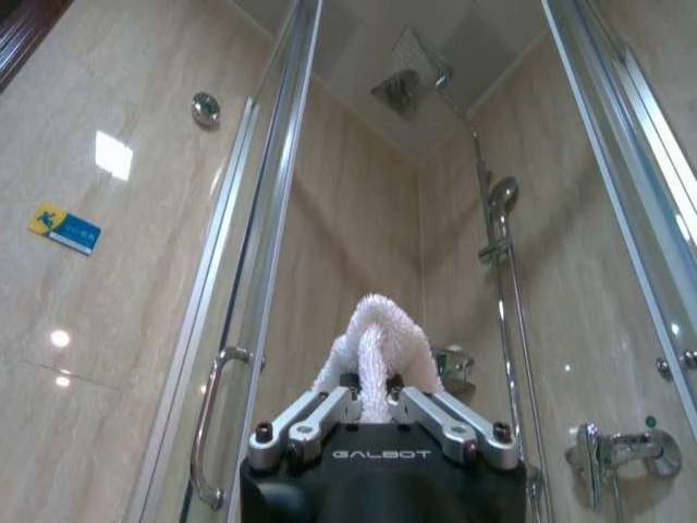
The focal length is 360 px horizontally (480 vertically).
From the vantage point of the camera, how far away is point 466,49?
1450 mm

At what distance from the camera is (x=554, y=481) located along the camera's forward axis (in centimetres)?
87.0

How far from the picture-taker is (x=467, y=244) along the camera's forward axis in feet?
4.617

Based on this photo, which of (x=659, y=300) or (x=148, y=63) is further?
(x=148, y=63)

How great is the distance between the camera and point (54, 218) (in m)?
0.809

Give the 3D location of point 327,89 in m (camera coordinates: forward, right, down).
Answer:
(1.607, -0.124, -0.609)

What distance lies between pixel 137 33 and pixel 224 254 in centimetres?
64.5

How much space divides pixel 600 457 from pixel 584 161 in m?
0.660

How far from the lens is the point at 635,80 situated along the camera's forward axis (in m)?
0.979

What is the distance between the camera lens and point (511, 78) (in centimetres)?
146.9

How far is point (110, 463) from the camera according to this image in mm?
709

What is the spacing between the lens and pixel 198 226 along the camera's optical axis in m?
1.011

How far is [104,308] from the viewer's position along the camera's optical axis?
80.1 centimetres

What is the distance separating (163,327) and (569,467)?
1024 millimetres

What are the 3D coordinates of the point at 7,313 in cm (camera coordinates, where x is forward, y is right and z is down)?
(70.2, -69.6, 6.7)

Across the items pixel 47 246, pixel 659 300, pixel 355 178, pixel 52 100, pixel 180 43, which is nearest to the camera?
pixel 659 300

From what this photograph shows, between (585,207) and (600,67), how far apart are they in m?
0.472

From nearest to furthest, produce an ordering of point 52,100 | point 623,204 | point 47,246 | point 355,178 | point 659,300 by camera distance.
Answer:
point 659,300, point 623,204, point 47,246, point 52,100, point 355,178

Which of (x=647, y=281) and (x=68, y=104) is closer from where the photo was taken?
(x=647, y=281)

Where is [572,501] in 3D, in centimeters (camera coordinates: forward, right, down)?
(82.4, 50.7, 40.8)

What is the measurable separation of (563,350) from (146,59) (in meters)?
1.401

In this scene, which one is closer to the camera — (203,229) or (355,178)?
(203,229)

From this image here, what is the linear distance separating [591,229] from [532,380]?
365 millimetres
